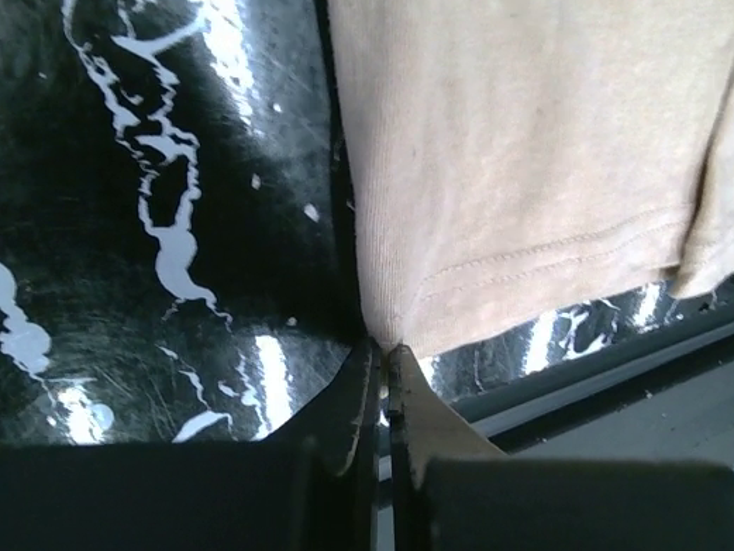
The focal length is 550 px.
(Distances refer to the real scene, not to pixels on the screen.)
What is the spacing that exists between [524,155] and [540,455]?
0.478ft

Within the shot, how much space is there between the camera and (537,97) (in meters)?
0.130

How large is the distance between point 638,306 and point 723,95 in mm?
81

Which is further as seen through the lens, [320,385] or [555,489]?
[320,385]

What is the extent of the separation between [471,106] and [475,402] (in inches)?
4.47

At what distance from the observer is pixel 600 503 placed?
3.2 cm

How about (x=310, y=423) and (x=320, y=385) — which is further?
(x=320, y=385)

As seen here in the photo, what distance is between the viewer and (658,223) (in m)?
0.170

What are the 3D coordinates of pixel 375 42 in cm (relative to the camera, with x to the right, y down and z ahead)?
(0.2, -4.5, 10.7)

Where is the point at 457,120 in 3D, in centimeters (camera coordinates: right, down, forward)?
(2.0, -3.5, 12.4)

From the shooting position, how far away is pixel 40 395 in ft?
0.398

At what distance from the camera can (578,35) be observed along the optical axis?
12.7cm

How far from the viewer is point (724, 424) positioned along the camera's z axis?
1.003 ft

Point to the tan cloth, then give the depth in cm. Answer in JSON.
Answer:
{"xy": [533, 127], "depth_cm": 13.4}

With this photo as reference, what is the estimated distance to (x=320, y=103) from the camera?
0.114 metres

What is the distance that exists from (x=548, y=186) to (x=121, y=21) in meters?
0.105

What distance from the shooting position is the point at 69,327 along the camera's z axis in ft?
0.381

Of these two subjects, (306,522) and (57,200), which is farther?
(57,200)
